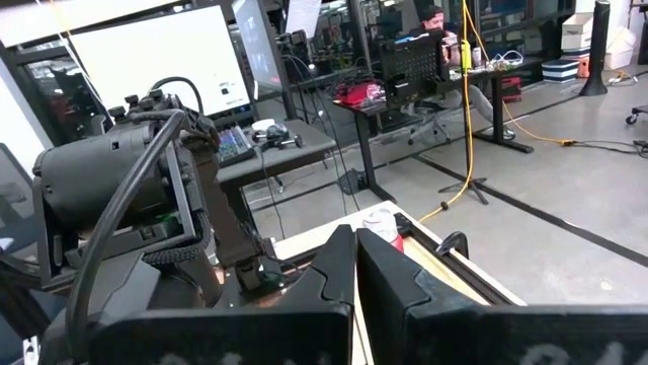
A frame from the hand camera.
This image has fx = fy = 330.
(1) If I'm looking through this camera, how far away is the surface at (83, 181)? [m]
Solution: 0.18 m
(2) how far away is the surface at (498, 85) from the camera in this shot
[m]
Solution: 3.00 m
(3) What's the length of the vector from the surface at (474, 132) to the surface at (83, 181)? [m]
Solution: 3.87 m
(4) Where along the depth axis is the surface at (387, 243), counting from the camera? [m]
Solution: 0.09 m
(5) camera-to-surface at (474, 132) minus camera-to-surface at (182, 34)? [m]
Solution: 0.74 m
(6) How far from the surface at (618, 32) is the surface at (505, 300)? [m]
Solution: 5.35 m
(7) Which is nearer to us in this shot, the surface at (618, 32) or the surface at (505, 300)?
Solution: the surface at (505, 300)
